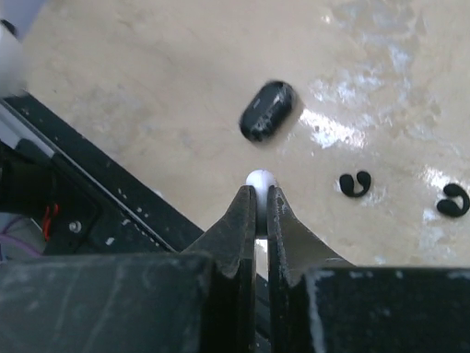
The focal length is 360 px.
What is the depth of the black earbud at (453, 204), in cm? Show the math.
True size ≈ 2.4 cm
Edge pixels: (449, 215), (461, 187)
Size in pixels = √((461 - 449)² + (215 - 187)²) = 30 px
Depth = focal length · true size / size in pixels = 360 · 2.4 / 30 = 28.8 cm
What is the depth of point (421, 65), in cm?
32.4
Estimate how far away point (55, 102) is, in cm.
51.8
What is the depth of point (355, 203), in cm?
31.8
